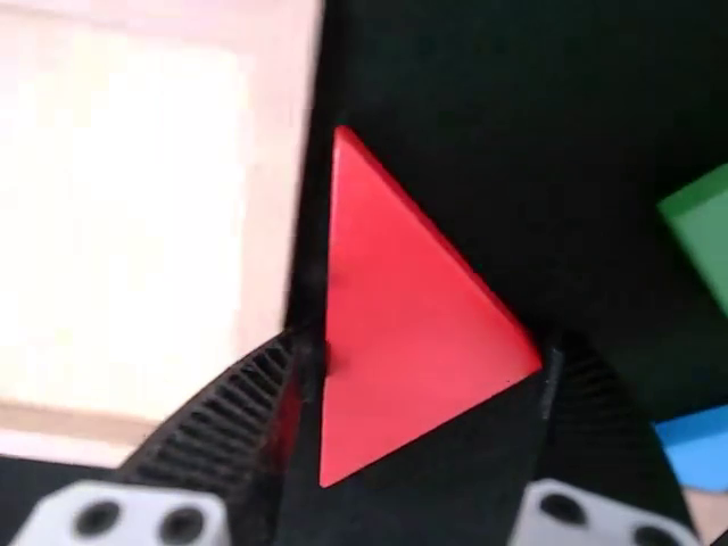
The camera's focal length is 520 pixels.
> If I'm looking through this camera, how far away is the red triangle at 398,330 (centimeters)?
About 11 centimetres.
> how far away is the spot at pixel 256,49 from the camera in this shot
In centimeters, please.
About 9 centimetres.
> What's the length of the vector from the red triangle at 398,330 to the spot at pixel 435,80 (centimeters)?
About 5 centimetres.
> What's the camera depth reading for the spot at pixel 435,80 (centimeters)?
About 9 centimetres.
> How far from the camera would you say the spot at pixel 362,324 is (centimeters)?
About 11 centimetres.
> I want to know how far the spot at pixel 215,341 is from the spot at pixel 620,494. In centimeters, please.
About 9 centimetres.
